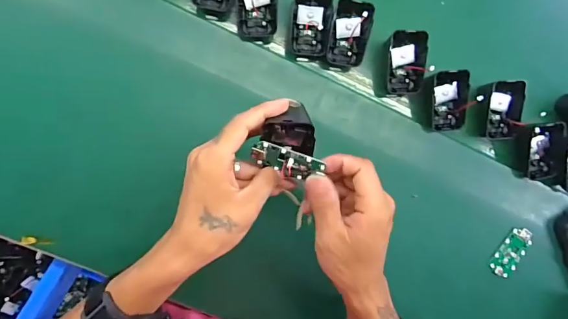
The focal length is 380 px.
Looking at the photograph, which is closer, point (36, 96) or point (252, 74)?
point (252, 74)

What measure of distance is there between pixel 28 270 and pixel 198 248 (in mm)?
426

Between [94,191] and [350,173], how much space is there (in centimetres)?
34.8

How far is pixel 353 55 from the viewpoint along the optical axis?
444 millimetres

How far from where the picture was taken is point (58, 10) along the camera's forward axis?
449 millimetres

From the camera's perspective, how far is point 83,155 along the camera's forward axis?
0.492 m

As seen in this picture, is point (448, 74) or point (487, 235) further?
point (487, 235)

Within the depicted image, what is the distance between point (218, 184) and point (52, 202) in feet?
1.007

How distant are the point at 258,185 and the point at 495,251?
33.5 centimetres

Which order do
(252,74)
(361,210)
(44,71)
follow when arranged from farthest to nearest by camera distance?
(44,71) > (252,74) > (361,210)

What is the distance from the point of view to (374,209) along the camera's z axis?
307 mm

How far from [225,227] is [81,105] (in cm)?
30.2

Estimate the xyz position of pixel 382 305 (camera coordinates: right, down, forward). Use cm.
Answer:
(9.0, 13.2, 35.0)

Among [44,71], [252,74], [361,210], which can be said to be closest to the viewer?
[361,210]

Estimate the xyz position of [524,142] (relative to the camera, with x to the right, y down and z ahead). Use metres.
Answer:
(0.287, -0.021, 0.460)

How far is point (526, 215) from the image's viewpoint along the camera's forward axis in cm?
48.0

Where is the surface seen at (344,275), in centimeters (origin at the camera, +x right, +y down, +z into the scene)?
(5.1, 9.7, 32.1)

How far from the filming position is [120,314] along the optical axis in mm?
317

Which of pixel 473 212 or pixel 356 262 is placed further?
pixel 473 212

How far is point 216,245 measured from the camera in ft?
0.997

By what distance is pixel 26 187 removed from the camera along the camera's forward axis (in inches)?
18.91

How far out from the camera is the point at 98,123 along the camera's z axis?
0.490m

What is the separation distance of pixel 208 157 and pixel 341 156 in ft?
0.352
